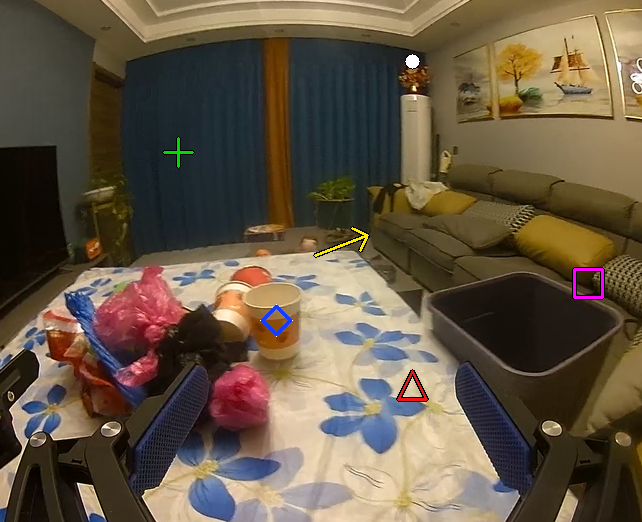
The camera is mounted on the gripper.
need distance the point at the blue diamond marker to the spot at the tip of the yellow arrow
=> Around 3206 millimeters.
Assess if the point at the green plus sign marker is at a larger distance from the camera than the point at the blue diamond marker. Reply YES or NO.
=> YES
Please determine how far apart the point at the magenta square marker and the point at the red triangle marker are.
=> Approximately 1443 millimeters.
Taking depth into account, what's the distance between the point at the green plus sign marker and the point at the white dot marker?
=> My estimate is 2979 millimeters.
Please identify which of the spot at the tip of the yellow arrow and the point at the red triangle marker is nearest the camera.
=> Should be the point at the red triangle marker.
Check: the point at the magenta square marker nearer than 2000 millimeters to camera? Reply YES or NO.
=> YES
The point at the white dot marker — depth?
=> About 3062 millimeters from the camera.
